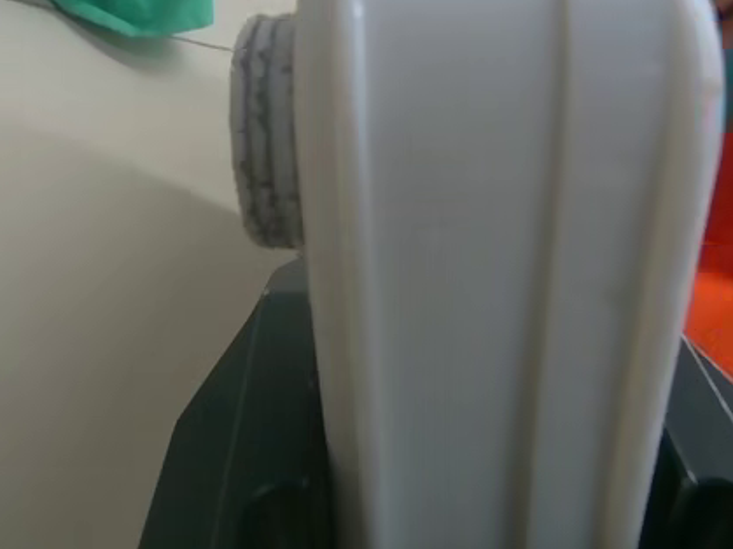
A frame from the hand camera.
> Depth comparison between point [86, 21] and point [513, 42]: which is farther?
Point [86, 21] is the more distant one.
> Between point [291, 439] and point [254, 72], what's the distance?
It comes to 3.3 centimeters.
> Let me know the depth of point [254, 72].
6.2 centimeters, roughly.
